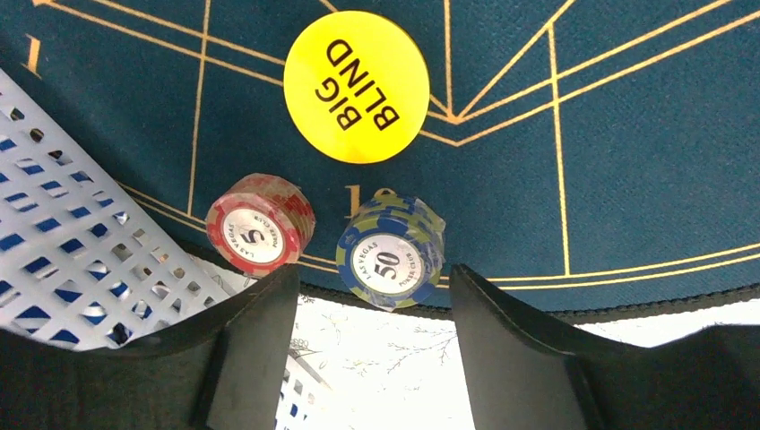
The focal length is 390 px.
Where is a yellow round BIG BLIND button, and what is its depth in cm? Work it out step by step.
Pixel: (357, 80)
Edges: (283, 78), (428, 96)
Size in the image = √((428 - 283)² + (96 - 78)²) = 146 px
Physical size ≈ 5.0 cm
Depth = focal length · physical size / size in the image = 390 · 5.0 / 146 = 13.4 cm
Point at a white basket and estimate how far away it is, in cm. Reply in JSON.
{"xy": [101, 281], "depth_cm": 13.7}
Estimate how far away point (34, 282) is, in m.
0.119
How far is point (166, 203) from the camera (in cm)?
17.8
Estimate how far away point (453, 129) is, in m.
0.135
